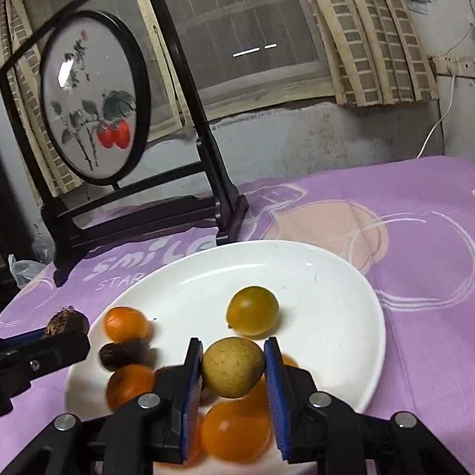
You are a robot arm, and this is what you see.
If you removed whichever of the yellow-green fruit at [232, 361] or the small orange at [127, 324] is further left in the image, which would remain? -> The yellow-green fruit
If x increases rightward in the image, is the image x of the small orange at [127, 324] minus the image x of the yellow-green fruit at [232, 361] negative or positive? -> Negative
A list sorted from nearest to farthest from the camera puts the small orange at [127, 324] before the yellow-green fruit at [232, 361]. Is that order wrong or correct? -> Wrong
